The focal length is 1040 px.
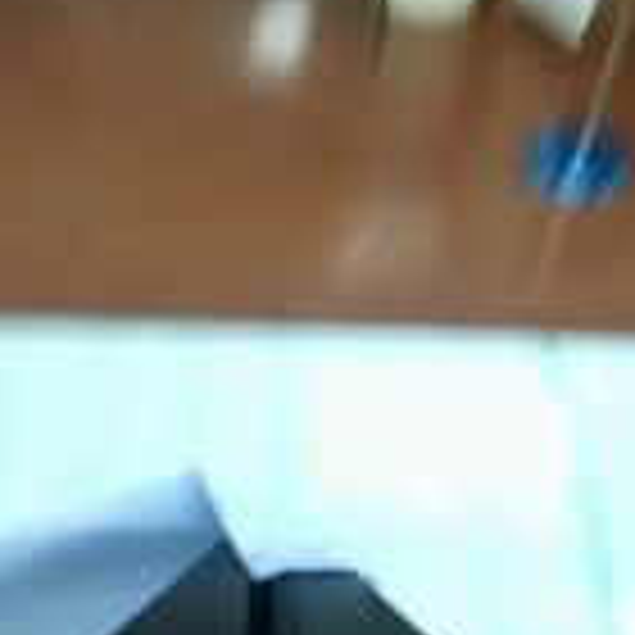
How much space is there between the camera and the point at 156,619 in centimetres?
14.5

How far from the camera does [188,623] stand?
144mm

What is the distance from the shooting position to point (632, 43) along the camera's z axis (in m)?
1.030

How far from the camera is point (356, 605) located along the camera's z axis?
0.153 metres

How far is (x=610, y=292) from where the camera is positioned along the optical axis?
78.3 cm

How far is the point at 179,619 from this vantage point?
14.5 cm

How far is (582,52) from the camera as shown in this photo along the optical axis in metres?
1.011

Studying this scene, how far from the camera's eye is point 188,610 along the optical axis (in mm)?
148

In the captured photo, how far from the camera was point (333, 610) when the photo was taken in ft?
0.497
